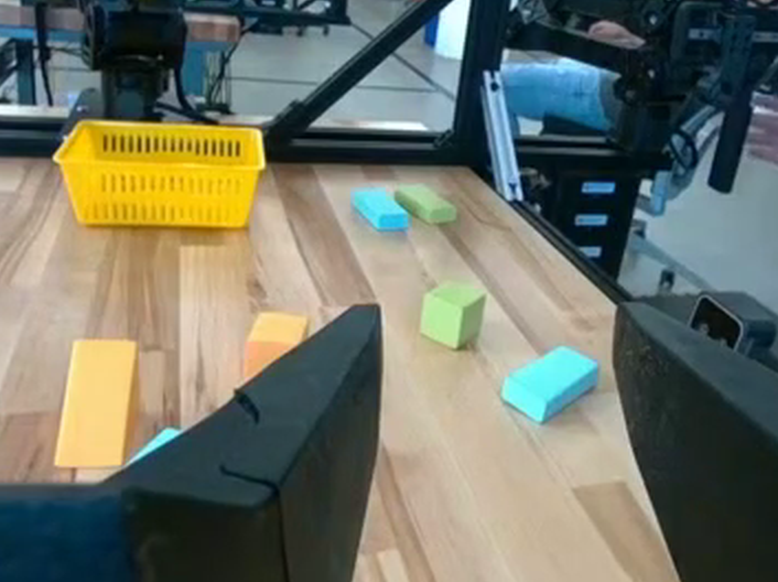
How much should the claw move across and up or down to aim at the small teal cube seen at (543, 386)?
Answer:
4.6 centimeters right and 17.5 centimeters down.
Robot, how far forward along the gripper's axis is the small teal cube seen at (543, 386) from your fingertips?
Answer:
Approximately 25.4 centimeters.
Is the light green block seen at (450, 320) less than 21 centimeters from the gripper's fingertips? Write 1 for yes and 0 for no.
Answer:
0
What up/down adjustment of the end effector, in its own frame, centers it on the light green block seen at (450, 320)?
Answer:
16.3 centimeters down.
